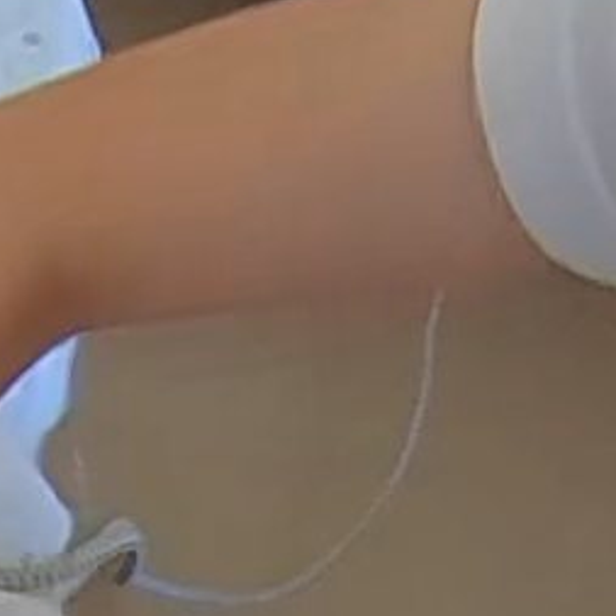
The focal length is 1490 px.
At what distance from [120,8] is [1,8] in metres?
0.92

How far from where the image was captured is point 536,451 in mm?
816

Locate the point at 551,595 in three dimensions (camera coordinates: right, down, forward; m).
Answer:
(0.135, 0.159, 0.836)

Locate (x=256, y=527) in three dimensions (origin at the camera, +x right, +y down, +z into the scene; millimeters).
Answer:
(-29, 122, 842)

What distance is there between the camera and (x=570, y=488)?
82.1 centimetres

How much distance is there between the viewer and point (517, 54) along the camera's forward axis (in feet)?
0.97

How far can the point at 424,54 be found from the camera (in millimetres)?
328

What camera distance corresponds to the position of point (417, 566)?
832mm

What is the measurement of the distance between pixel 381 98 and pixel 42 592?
236mm

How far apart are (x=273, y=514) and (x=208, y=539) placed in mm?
39

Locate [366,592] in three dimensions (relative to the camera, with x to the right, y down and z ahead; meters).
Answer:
(0.032, 0.157, 0.835)

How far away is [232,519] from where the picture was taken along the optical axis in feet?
2.74

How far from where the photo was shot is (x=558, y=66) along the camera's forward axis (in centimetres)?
29.1

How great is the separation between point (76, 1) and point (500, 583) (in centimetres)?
39.7

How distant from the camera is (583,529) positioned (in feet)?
2.71

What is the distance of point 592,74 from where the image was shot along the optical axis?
288mm
